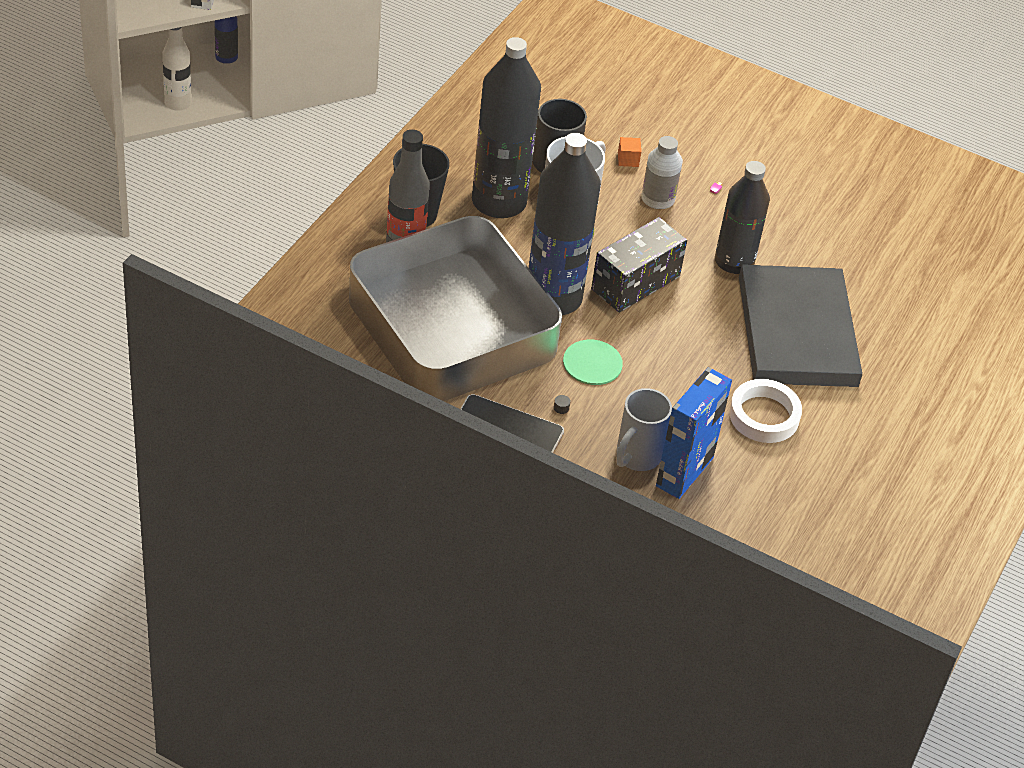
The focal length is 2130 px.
Could a parallel gripper set to 0.1 m close around the mug near (643, 429)?
yep
Could a parallel gripper set to 0.15 m close around the bottle near (743, 220)?
yep
The mug near (643, 429) — how long is it (m)?
0.11
I'd like to know which is nearer the camera: the mug near (643, 429) or the cube near (629, 152).
mug
